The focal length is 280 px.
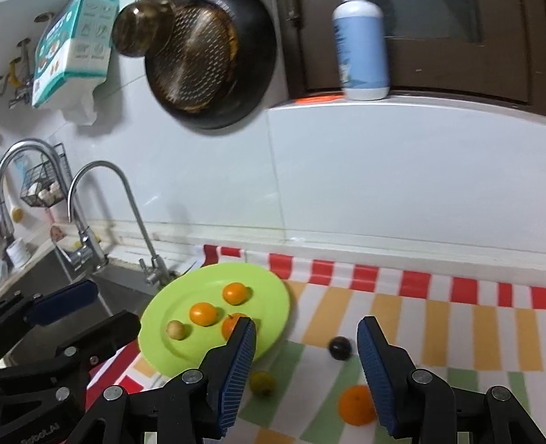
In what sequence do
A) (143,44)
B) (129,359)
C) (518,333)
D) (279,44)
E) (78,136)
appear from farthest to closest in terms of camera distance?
(78,136), (279,44), (129,359), (143,44), (518,333)

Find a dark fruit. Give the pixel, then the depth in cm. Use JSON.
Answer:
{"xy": [340, 348], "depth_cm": 27.0}

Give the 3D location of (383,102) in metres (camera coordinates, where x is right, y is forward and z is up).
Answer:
(0.128, 0.294, 0.147)

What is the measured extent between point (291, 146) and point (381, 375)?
332mm

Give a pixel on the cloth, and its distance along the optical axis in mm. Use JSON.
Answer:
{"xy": [483, 345], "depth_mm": 235}

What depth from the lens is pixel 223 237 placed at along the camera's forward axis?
490 millimetres

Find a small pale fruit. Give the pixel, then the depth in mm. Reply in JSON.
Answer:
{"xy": [177, 329], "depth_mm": 331}

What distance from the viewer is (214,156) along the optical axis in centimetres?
42.9

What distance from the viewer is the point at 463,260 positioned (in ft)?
1.04

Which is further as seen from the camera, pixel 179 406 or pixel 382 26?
pixel 382 26

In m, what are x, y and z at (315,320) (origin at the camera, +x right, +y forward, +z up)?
(0.054, 0.339, -0.127)

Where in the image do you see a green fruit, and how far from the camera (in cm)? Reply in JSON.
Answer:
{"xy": [262, 383], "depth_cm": 24.7}

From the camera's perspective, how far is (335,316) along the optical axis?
339 mm

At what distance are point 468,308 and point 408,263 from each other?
0.11 meters

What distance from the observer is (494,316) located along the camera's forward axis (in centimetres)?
26.3

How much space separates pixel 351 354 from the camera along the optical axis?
0.921 feet

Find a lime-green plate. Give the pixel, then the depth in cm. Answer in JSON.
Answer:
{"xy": [266, 295], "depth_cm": 37.9}

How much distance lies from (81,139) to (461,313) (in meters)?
0.86

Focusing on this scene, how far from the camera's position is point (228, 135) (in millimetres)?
400

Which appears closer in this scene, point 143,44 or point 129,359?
point 143,44

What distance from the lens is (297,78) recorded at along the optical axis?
1.253 ft

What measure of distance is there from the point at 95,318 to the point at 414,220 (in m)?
0.59
